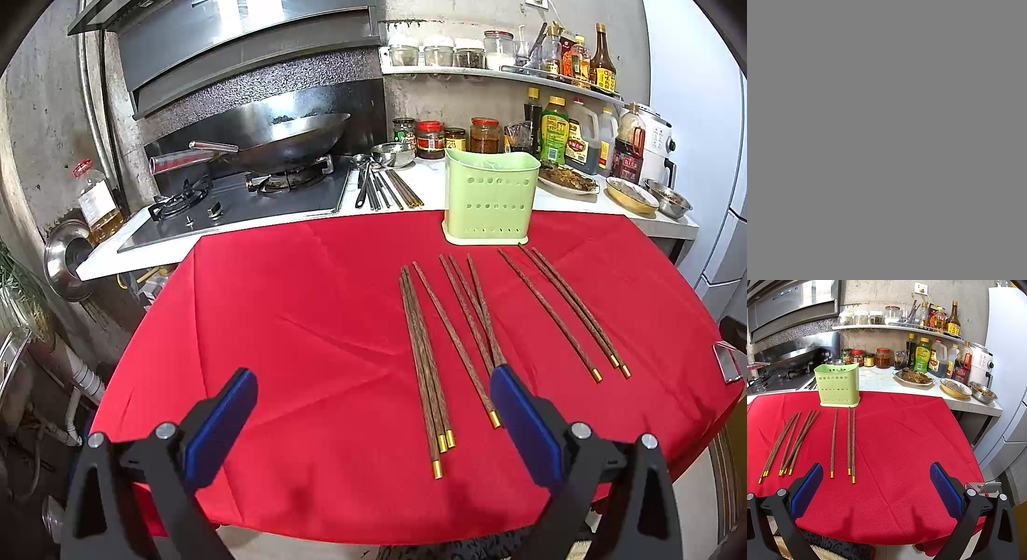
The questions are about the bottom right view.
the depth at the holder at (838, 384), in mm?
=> 387 mm
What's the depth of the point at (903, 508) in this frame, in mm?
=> 205 mm
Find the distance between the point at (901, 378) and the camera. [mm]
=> 626 mm
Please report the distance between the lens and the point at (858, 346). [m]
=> 0.794 m
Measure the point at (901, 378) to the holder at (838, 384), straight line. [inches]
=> 13.4 in
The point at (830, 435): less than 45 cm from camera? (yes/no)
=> yes
